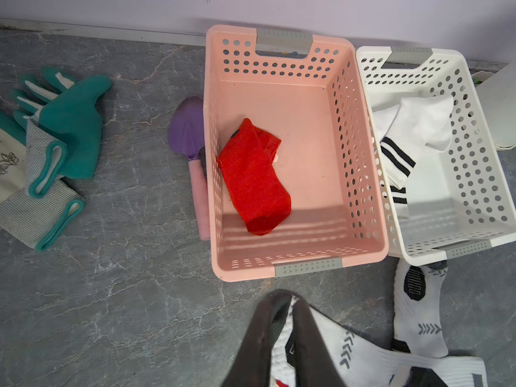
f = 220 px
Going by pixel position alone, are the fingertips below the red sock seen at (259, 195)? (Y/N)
Y.
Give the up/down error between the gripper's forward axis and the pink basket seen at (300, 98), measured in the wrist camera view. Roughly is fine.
Up: 51 millimetres.
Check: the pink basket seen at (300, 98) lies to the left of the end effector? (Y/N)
N.
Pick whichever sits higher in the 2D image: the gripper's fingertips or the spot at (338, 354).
The gripper's fingertips.
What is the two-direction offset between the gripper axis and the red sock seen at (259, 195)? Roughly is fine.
Left: 26 millimetres, down: 55 millimetres.
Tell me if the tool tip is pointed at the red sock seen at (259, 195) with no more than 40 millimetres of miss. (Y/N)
N.
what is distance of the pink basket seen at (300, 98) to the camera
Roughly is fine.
377 millimetres.
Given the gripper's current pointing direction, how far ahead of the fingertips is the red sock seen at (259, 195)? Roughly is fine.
207 millimetres.
